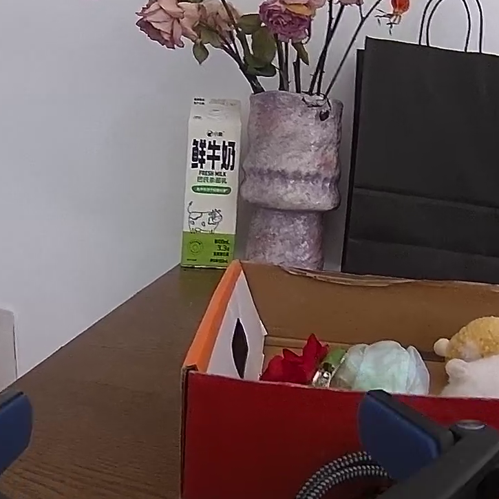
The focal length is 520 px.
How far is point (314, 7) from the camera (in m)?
0.521
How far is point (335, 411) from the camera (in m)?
0.195
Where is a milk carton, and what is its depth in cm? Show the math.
Pixel: (213, 119)
Opposite edges: (186, 181), (238, 184)
Size in pixels = sqrt((238 - 186)^2 + (184 - 181)^2) = 52 px
Real size ≈ 6.9 cm
Depth = focal length * real size / size in pixels = 520 * 6.9 / 52 = 69.0 cm
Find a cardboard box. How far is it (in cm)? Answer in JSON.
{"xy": [255, 439], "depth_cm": 20.5}
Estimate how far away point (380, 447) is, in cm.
12.0
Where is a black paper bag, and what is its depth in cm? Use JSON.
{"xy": [447, 125], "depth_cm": 57.5}
